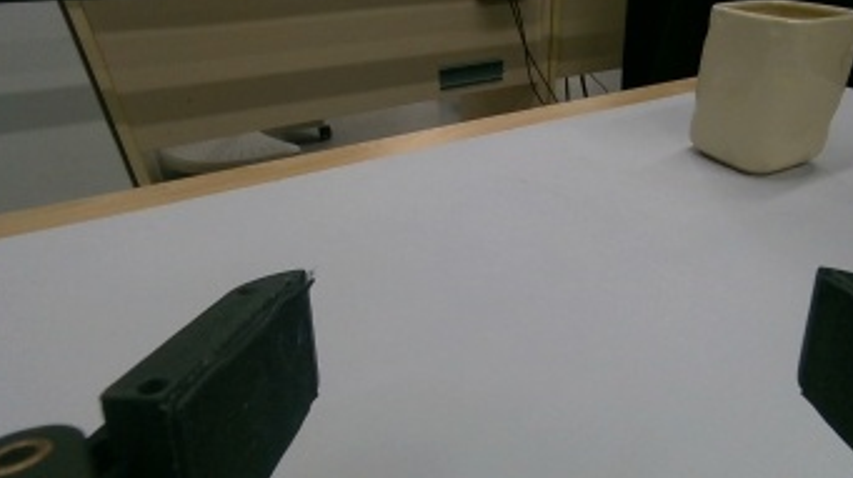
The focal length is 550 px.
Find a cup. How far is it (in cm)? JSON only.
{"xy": [779, 43], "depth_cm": 34.5}
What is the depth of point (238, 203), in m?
0.365
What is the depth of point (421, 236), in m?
0.329
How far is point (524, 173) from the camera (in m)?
0.407
